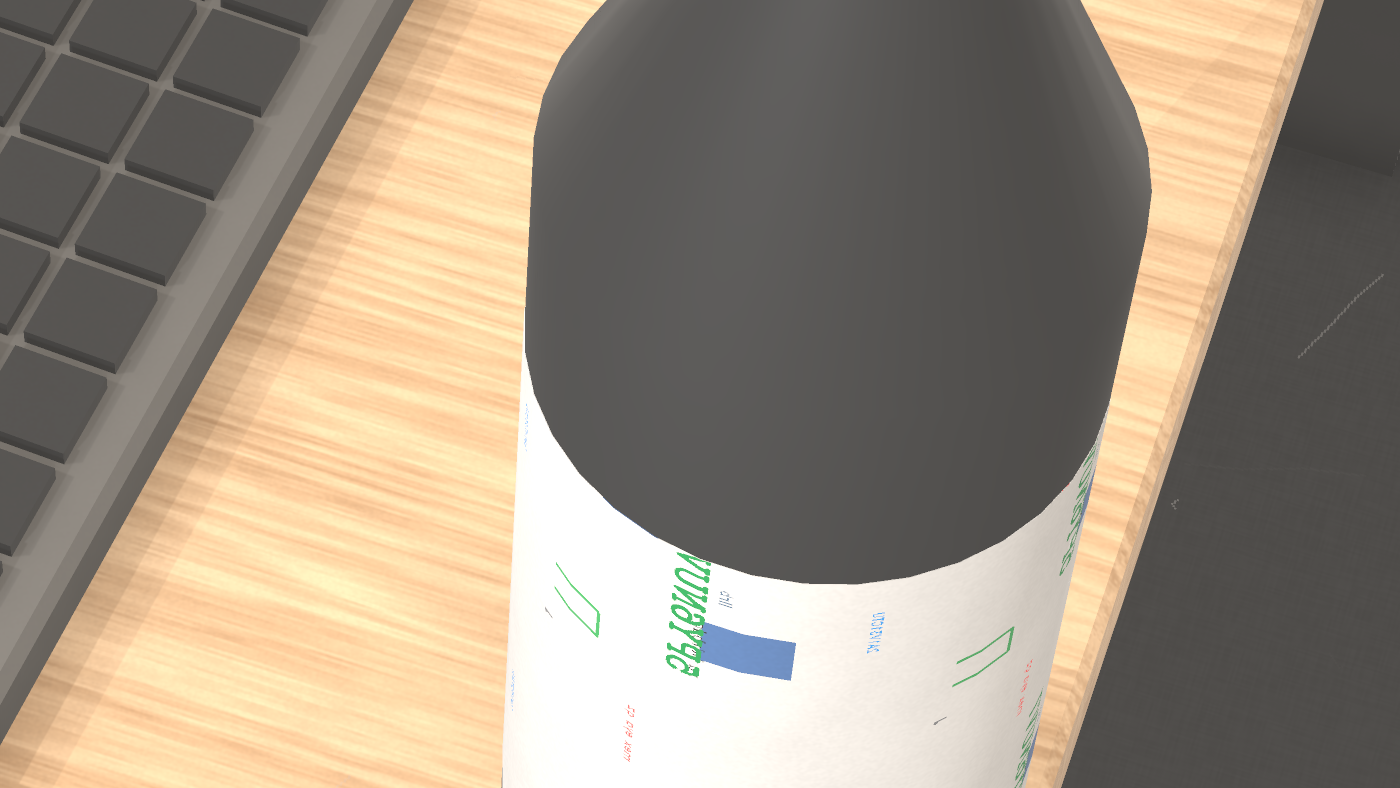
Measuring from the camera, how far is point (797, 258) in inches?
22.44

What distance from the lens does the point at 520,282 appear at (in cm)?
82.0

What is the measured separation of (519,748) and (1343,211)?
1.04m

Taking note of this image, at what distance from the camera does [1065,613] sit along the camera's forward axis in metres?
0.79

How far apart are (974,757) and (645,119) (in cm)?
12.6

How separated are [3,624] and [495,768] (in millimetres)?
79

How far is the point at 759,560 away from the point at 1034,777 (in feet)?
0.57

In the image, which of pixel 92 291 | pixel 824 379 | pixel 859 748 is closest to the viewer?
pixel 824 379

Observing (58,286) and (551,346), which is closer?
(551,346)

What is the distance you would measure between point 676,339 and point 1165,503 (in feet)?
3.46

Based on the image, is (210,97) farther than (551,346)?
Yes

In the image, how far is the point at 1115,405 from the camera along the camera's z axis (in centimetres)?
81.3

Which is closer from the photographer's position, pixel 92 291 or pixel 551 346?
pixel 551 346

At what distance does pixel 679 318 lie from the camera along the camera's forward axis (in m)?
0.58

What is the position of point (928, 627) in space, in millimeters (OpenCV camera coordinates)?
(29, 30, 624)

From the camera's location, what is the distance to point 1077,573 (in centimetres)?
79.3

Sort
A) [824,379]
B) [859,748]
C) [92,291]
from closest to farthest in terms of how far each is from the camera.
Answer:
[824,379]
[859,748]
[92,291]

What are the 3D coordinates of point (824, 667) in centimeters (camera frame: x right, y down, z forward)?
(1.6, 3.5, 62.6)

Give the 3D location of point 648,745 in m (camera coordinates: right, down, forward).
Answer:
(-0.007, 0.047, 0.652)

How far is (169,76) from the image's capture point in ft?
2.70

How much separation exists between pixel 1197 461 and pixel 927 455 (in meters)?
1.05

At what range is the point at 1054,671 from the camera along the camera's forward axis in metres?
0.78

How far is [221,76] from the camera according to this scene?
820 mm
